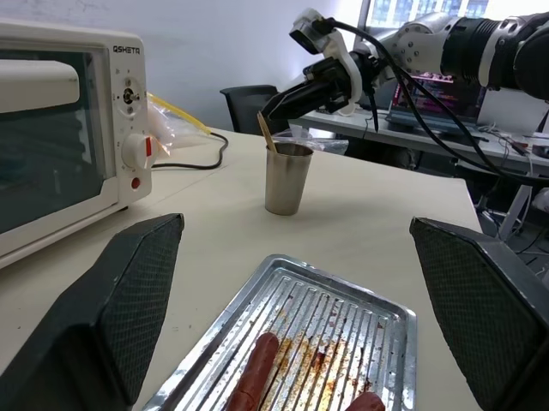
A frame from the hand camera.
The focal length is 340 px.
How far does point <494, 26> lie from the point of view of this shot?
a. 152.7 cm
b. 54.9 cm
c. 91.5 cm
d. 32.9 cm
d
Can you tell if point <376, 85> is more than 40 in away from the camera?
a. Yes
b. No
b
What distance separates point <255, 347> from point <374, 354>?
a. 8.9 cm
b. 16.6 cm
a
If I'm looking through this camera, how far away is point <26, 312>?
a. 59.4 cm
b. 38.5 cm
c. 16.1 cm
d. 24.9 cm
d
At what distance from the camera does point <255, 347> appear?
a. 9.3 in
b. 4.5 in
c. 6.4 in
a
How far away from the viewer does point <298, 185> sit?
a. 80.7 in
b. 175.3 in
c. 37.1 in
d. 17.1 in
d
